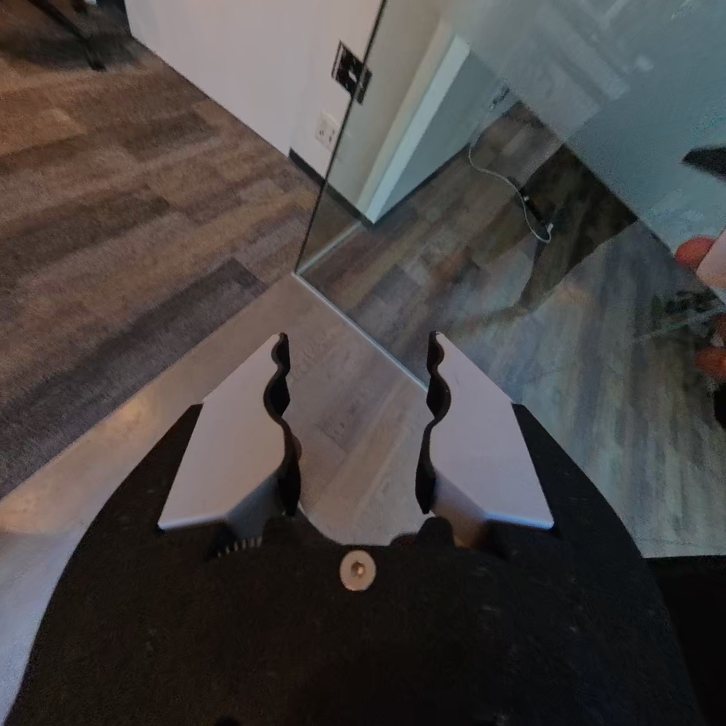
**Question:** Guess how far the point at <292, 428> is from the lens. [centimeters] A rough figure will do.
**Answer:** about 112 cm

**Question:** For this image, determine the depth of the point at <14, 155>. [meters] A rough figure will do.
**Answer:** about 1.10 m

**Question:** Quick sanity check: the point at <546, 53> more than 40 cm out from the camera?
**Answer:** yes

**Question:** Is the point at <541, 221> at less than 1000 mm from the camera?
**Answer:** no

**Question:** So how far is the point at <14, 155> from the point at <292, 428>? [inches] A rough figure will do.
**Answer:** about 55 in

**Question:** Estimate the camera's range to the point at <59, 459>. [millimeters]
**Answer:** about 842 mm

